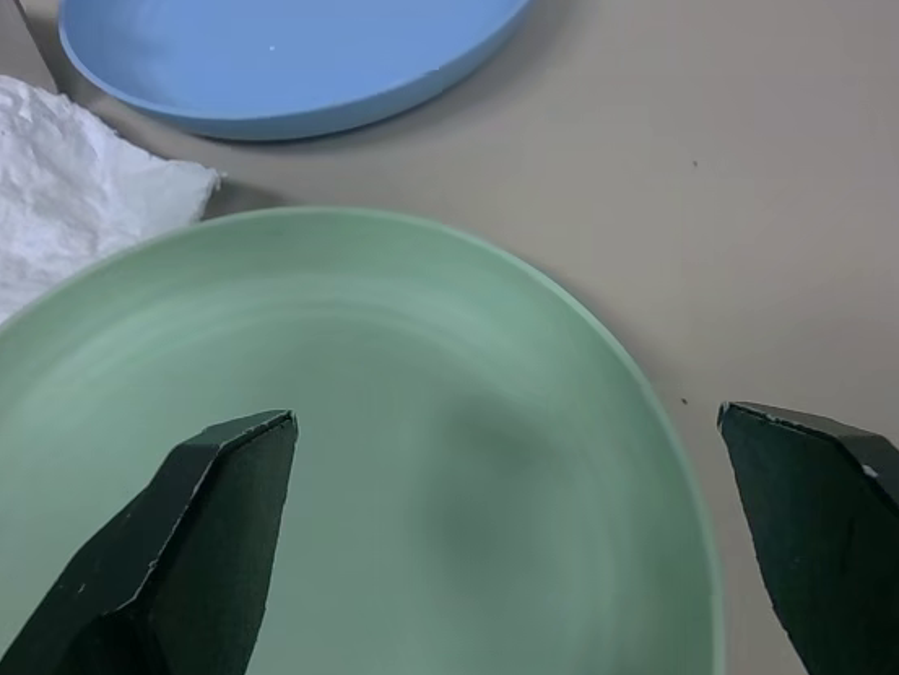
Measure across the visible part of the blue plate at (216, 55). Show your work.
Real size ≈ 14.7 cm
Edge pixels: (70, 55), (488, 55)
Size in pixels = 488 − 70 = 418 px
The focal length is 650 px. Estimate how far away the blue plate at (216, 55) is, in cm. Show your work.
Distance from the camera = focal length × real size / size in pixels = 650 × 14.7 / 418 = 22.9 cm
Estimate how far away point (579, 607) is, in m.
0.145
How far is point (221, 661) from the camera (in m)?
0.073
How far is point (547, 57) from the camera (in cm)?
22.7
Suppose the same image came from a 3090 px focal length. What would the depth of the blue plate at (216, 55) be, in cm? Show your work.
Distance from the camera = focal length × real size / size in pixels = 3090 × 14.7 / 418 = 108.7 cm
